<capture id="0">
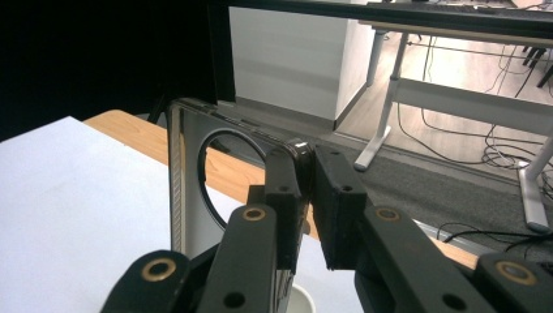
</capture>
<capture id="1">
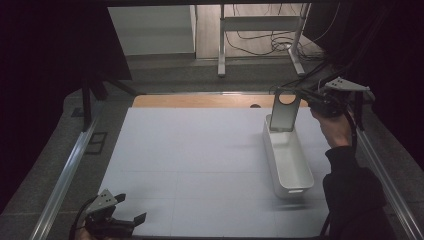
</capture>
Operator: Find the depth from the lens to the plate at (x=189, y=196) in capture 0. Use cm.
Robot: About 15.2 centimeters from the camera.
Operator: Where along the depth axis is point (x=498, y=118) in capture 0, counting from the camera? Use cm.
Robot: Approximately 136.7 centimeters.
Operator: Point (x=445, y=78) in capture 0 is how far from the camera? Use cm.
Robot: It's 245.9 centimeters away.
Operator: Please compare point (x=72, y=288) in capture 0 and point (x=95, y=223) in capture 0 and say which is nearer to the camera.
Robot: Going with point (x=72, y=288) in capture 0.
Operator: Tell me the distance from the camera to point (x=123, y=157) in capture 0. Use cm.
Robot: I'd estimate 49.1 centimeters.
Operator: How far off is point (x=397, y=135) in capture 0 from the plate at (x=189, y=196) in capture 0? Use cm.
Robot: 179.4 centimeters
